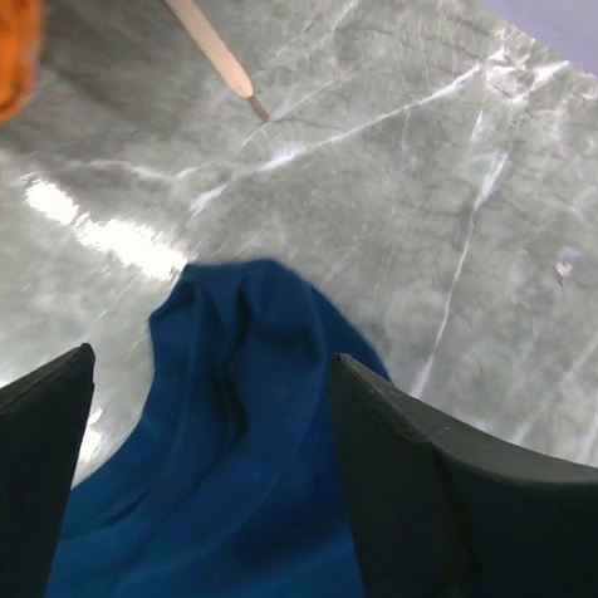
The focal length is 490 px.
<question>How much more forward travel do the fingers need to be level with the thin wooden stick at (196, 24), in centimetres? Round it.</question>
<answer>17 cm</answer>
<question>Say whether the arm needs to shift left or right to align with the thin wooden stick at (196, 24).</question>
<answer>left</answer>
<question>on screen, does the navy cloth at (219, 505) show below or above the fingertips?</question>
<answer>below</answer>
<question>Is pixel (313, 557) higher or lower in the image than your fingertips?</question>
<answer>lower</answer>
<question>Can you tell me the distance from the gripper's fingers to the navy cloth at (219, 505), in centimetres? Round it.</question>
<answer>10 cm</answer>
